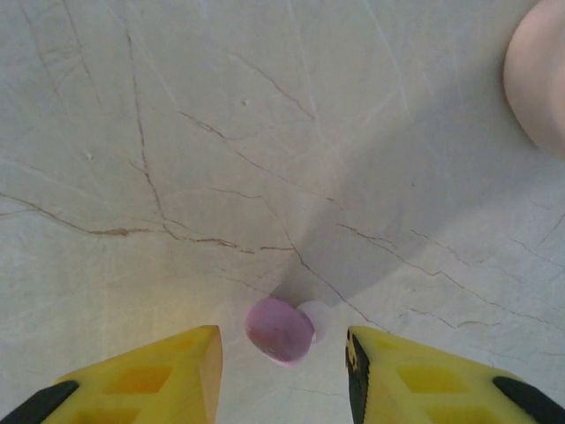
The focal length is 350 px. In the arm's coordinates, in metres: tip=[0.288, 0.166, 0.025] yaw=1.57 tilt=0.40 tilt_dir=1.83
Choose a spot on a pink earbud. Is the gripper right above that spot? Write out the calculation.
Pink earbud: pixel (280, 331)
Spot straight below the gripper: (283, 344)
Gap right in the image: about -0.001 m
Gap up in the image: about 0.003 m
Image right, in the arm's axes = (cos(yaw), sin(yaw)) = (cos(1.57), sin(1.57)) = (0.001, 1.000)
Image up, in the arm's axes = (-sin(yaw), cos(yaw)) = (-1.000, 0.001)
Move = gap right * image right + gap up * image up = -0.001 * (0.001, 1.000) + 0.003 * (-1.000, 0.001) = (-0.003, -0.001) m
New position = tip + move = (0.288, 0.166) + (-0.003, -0.001) = (0.285, 0.165) m
Length of the move = sqrt((-0.003)^2 + (-0.001)^2) = 0.003 m
Lined up (within 0.02 m)? 0.003 < 0.02, so yes
